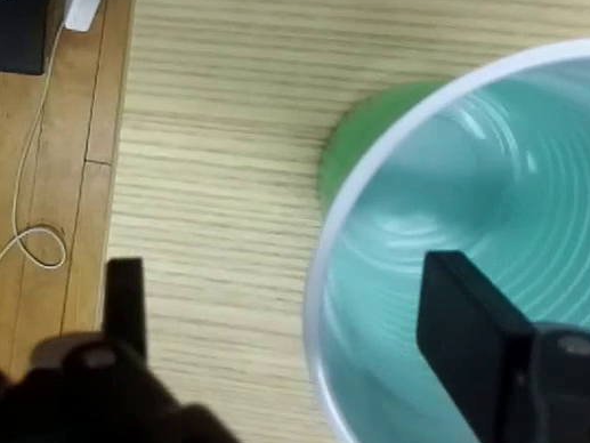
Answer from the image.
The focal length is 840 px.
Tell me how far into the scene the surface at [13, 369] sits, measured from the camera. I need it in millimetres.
1094 millimetres.
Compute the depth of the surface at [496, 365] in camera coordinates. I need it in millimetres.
141 millimetres.
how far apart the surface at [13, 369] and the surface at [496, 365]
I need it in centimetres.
105 centimetres.
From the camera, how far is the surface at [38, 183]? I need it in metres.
1.04 metres.
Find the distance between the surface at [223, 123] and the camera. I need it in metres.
0.26 metres.
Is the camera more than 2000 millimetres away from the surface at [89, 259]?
No.
